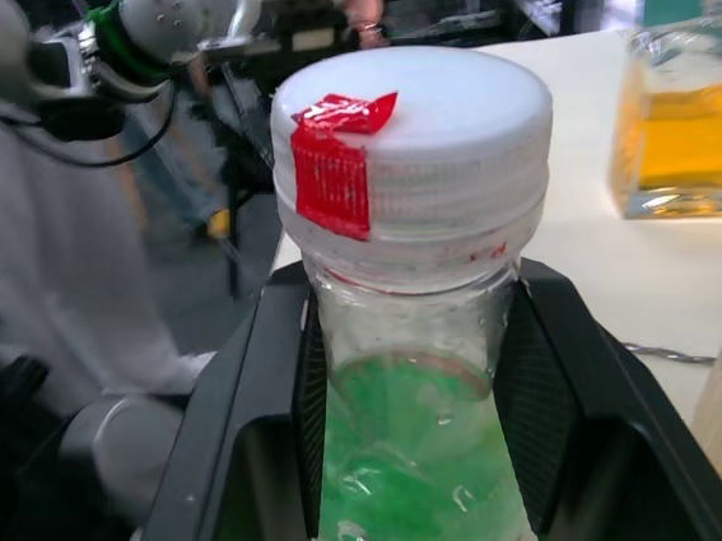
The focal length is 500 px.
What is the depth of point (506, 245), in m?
0.07
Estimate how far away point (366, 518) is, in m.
0.10
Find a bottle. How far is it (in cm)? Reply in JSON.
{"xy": [716, 162], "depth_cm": 31.3}
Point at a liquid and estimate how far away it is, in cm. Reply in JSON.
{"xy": [688, 158], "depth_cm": 31.5}
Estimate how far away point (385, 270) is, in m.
0.06
